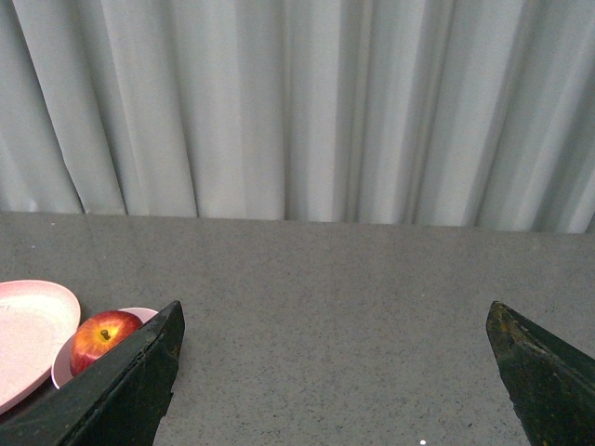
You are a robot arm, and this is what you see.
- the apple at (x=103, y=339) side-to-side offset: 0.198 m left
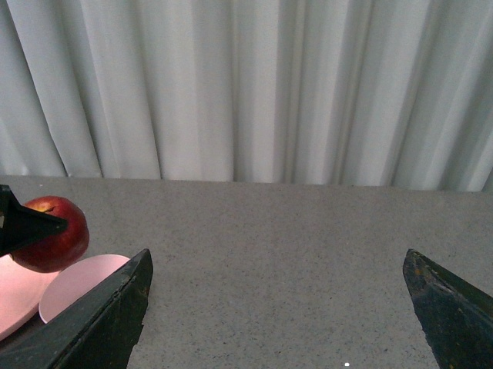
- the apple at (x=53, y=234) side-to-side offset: 0.183 m left
